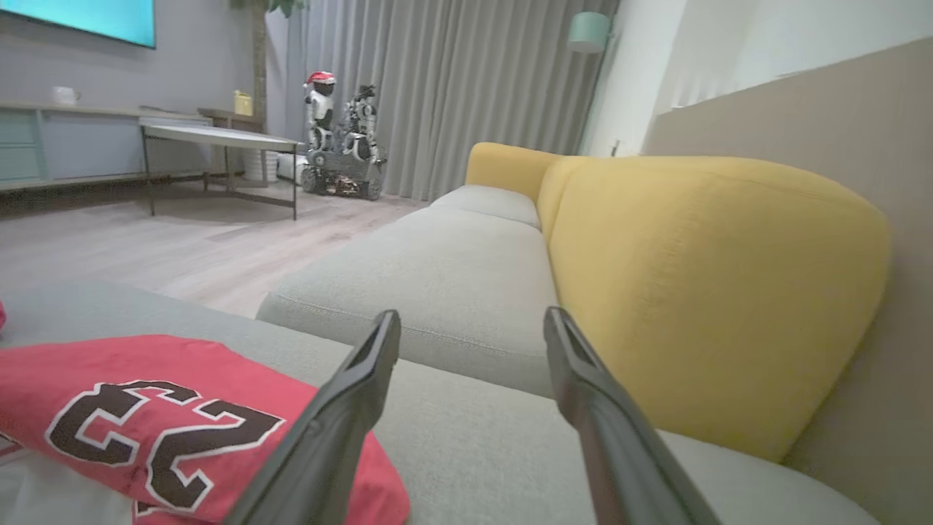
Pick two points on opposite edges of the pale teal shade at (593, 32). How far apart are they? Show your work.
True span ≈ 29.0 cm
Edges: (569, 29), (608, 35)
Span in the image = √((608 - 569)² + (35 - 29)²) = 39 px
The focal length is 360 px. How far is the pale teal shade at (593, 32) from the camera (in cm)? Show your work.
Depth = focal length × true span / span in the image = 360 × 29.0 / 39 = 267.7 cm
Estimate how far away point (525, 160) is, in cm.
265.9
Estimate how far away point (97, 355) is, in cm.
21.3
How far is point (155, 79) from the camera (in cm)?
227.9
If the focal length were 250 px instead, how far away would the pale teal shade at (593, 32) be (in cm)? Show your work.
Depth = focal length × true span / span in the image = 250 × 29.0 / 39 = 185.9 cm
